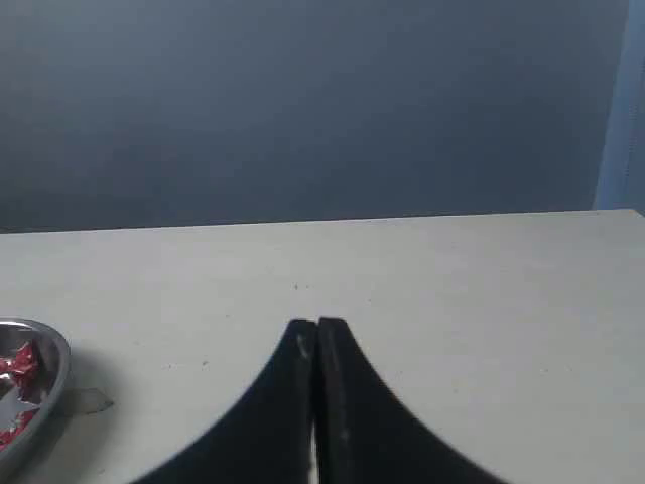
I'd like the distance from the camera to the spot at (255, 389). (Unit: centimetres) Answer in a sentence.
Answer:
Its depth is about 8.3 cm.
Give an estimate of the distance between the spot at (541, 239) and the spot at (619, 448). (Unit: centimetres) Answer in a sentence.
Answer:
They're about 29.2 cm apart.
Say the depth of the spot at (541, 239). (Unit: centimetres) Tell me briefly.
Answer:
Close to 57.9 cm.
At what distance from the camera does the spot at (104, 224) appear, in centimetres? Tell me briefly.
Answer:
Around 92.4 cm.
What's the length of the vector from the spot at (103, 148) to the spot at (523, 334), in centimetres? Tell me briefly.
Answer:
Roughly 73.3 cm.
